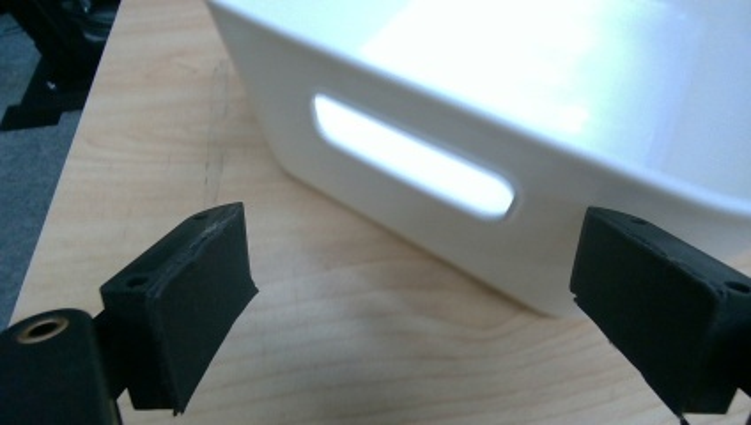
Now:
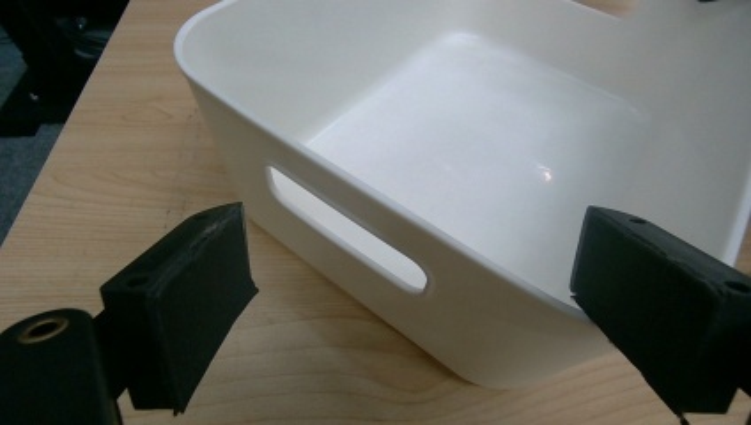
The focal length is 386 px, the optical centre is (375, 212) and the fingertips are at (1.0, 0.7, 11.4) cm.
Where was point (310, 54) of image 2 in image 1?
out of view
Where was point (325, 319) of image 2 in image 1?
[379, 262]
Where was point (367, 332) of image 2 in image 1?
[424, 271]
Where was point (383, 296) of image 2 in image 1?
[446, 230]
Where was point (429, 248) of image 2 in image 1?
[523, 156]
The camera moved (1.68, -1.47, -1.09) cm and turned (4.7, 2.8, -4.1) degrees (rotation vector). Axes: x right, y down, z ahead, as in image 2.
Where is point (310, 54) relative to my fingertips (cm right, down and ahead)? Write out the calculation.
Same point in image 1: out of view, so can't triangulate
Depth by eye ≈ 21.9 cm
Right of the camera = (x − centre x) × depth ÷ focal length = (310 − 375) × 21.9 ÷ 386 = -3.7 cm
Down from the camera = (y − centre y) × depth ÷ focal length = (54 − 212) × 21.9 ÷ 386 = -9.0 cm
From the fingertips = (right, down, depth) − fingertips = (-3.7, -9.0, 21.9) − (1.0, 0.7, 11.4) = (-4.7, -9.7, 10.5) cm
Between the fingers? no
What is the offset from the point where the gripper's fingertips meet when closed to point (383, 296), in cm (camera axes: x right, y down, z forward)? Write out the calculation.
Same point in image 1: (446, 230)
Lens distortion: small
With the camera's turn undone = (446, 230) rotated by (-4.7, -2.8, 4.1) degrees = (425, 266)
Shift in x = 425 − 383 = 42 px
Pixels from centre = 425 − 375 = 50 px
Depth = (focal length × move right − pixels from centre × move ahead) ÷ shift = (386 × 1.68 − 50 × (-1.09)) ÷ 42 = (648.48 − (-54.5)) ÷ 42 = 702.98 ÷ 42 = 16.7 cm
Right of the camera = (x − centre x) × depth ÷ focal length = (383 − 375) × 16.7 ÷ 386 = 0.3 cm
Down from the camera = (y − centre y) × depth ÷ focal length = (296 − 212) × 16.7 ÷ 386 = 3.6 cm
From the fingertips = (right, down, depth) − fingertips = (0.3, 3.6, 16.7) − (1.0, 0.7, 11.4) = (-0.7, 2.9, 5.3) cm
Between the fingers? no
